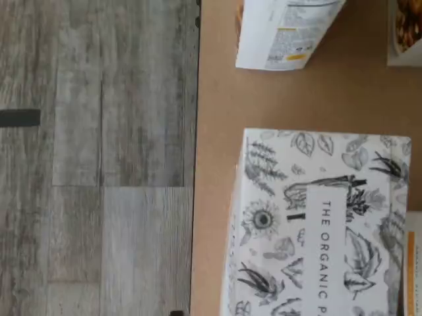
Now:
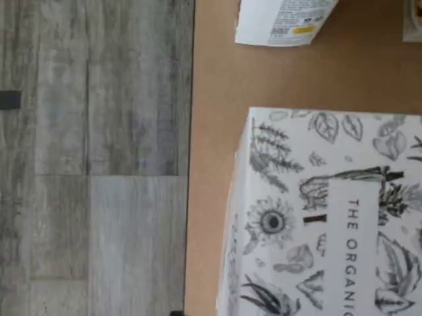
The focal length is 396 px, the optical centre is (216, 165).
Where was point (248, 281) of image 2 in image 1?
[243, 267]
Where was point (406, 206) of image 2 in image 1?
[368, 207]
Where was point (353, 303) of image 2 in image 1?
[326, 283]
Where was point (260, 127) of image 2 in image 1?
[253, 144]
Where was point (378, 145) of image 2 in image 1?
[346, 159]
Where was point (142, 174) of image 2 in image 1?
[151, 185]
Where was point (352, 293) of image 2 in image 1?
[325, 275]
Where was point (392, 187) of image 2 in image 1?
[357, 192]
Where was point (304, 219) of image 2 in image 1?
[288, 217]
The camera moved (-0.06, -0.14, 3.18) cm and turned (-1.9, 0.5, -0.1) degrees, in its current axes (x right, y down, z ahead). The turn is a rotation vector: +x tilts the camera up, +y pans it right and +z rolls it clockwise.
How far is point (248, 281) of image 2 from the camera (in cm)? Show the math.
Match in image 1: (243, 267)
Lens distortion: small
Corrected for the turn = (243, 267) rotated by (1.9, -0.5, 0.1) degrees = (239, 253)
Disparity in y = 253 − 281 = -28 px
Pixels from centre = 253 − 165 = 88 px
Depth = (focal length × move down − pixels from centre × move ahead) / disparity = (396 × (-0.14) − 88 × 3.18) / (-28) = (-55.44 − 279.84) / (-28) = -335.28 / (-28) = 12.0 cm
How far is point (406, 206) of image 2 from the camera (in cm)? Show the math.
Match in image 1: (368, 207)
Lens distortion: small
Corrected for the turn = (368, 207) rotated by (1.9, -0.5, 0.1) degrees = (364, 194)
Disparity in x = 364 − 406 = -42 px
Pixels from centre = 364 − 216 = 148 px
Depth = (focal length × move right − pixels from centre × move ahead) / disparity = (396 × (-0.06) − 148 × 3.18) / (-42) = (-23.76 − 470.64) / (-42) = -494.4 / (-42) = 11.8 cm
